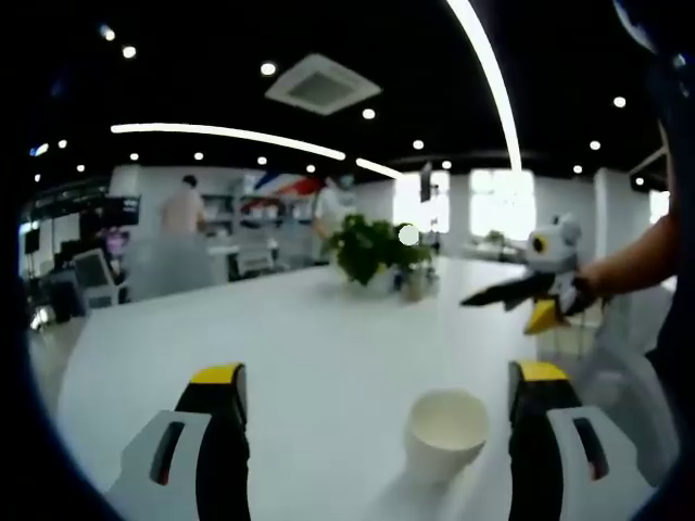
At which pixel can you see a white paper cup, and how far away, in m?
(446, 433), 0.140 m

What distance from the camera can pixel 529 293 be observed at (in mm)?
279

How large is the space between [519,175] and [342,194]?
4768mm

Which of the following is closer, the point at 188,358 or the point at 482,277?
the point at 188,358

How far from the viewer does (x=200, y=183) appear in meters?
3.698

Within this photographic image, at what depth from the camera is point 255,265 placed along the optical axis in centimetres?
265.1

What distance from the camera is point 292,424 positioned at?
9.83 inches

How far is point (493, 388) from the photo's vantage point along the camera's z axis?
31.9cm

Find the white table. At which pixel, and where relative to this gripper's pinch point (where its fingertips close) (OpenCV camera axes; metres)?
(293,347), offset (-0.167, 0.127, 0.340)

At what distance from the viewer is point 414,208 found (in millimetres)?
5905

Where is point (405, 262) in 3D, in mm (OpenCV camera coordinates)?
(119, -16, 794)

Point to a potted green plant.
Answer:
(369, 248)

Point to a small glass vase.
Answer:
(411, 280)

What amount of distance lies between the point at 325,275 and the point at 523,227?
16.154ft

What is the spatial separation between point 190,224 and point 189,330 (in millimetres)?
1850

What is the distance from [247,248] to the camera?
101.79 inches

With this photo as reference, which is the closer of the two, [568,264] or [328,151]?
[568,264]

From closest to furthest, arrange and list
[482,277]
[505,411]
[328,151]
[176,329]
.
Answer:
[505,411], [176,329], [482,277], [328,151]

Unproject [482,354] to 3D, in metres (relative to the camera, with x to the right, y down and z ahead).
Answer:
(0.240, 0.188, 0.432)

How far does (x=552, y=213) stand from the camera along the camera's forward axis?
389.1 centimetres

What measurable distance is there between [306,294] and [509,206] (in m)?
5.216
